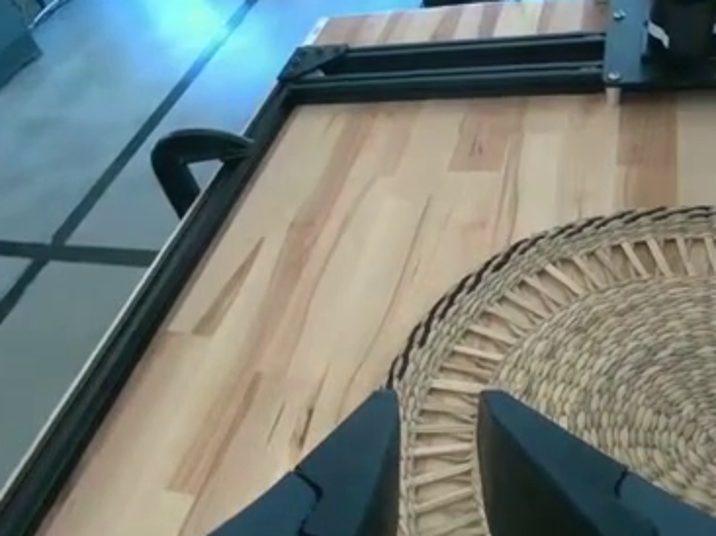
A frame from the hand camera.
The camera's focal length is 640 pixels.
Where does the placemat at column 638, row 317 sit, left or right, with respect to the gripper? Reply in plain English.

With the gripper as reference, the placemat at column 638, row 317 sits to the right.

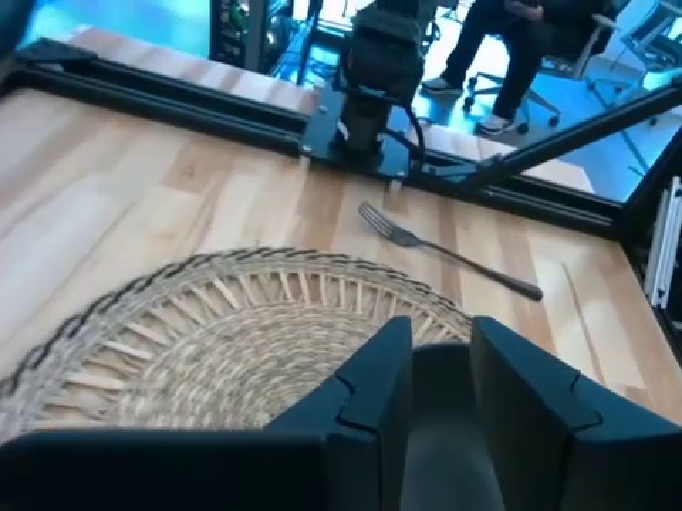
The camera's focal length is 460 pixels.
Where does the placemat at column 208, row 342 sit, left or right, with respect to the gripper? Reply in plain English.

With the gripper as reference, the placemat at column 208, row 342 sits to the left.

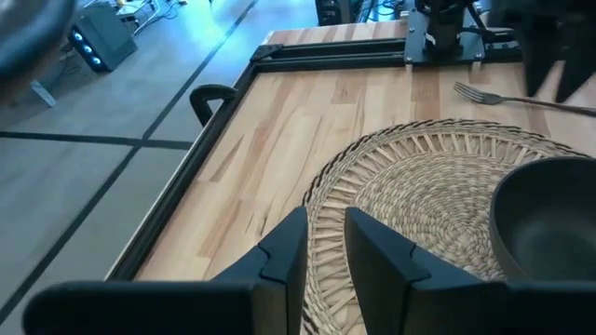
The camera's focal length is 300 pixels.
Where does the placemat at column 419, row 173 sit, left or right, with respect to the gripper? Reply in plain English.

With the gripper as reference, the placemat at column 419, row 173 sits to the right.

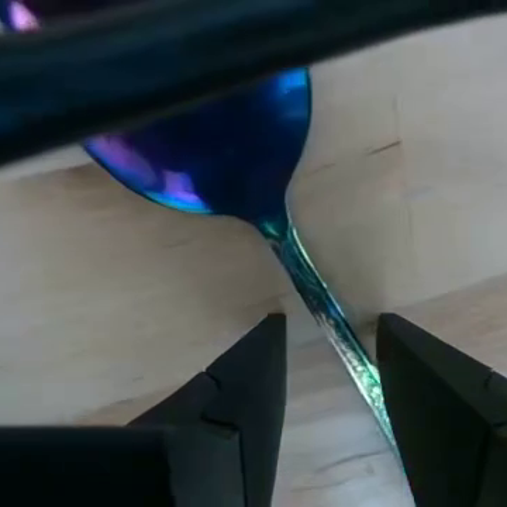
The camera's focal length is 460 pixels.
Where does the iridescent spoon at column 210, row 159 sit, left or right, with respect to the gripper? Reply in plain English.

With the gripper as reference, the iridescent spoon at column 210, row 159 sits to the left.

